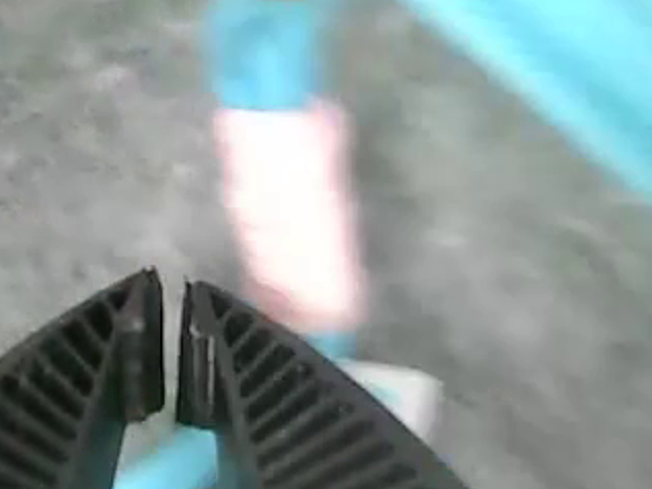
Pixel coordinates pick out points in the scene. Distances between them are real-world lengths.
Distance, the point at (630, 44) to the point at (535, 183)? Answer in a sentence.
That's roughly 1.0 inches.

What's the z-distance of the point at (432, 274) from the camera? Tell me briefly.
6.0 inches from the camera.

Estimate depth: the point at (535, 183). Tell me briefly.
Maybe 6.0 inches.

How far off is the point at (630, 44) from whoever took this picture? Answer in a sentence.
I'd say 5.9 inches.

Can you estimate how far the point at (472, 280) is from the point at (581, 56)? Tell me briefly.
Around 1.6 inches, point to point.

